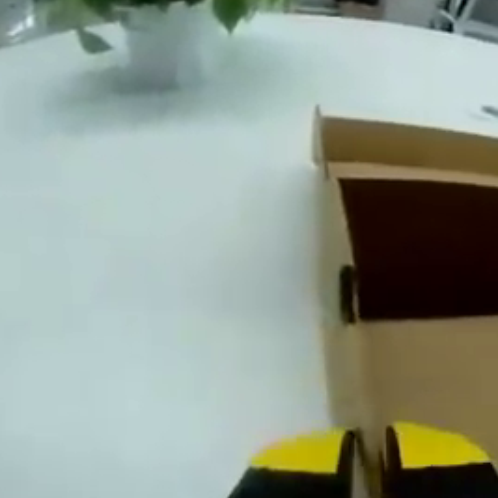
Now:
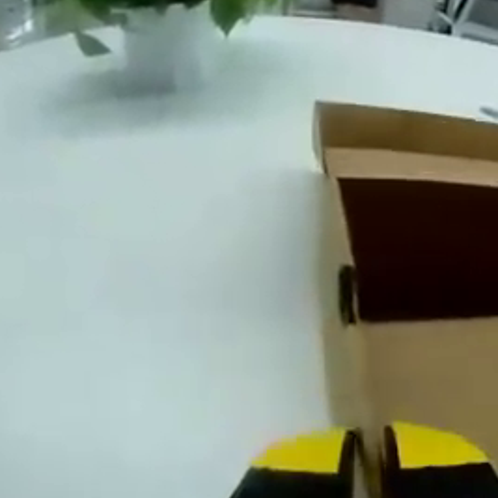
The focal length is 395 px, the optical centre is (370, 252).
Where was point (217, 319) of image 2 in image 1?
[218, 318]
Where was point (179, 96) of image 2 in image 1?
[182, 92]
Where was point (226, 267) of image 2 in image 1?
[227, 266]
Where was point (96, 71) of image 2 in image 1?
[98, 68]
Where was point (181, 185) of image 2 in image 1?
[183, 183]
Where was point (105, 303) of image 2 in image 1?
[106, 301]
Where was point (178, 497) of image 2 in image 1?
[178, 495]
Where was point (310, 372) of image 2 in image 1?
[311, 371]
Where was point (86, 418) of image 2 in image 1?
[87, 417]
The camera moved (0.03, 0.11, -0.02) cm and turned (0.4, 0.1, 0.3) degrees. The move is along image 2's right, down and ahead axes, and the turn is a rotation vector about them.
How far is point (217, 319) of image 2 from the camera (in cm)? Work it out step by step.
Same point in image 1: (218, 318)
Lens distortion: too large to triangulate
Depth ≈ 22.7 cm
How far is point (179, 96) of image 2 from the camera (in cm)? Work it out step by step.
Same point in image 1: (182, 92)
Lens distortion: too large to triangulate
Depth ≈ 45.7 cm
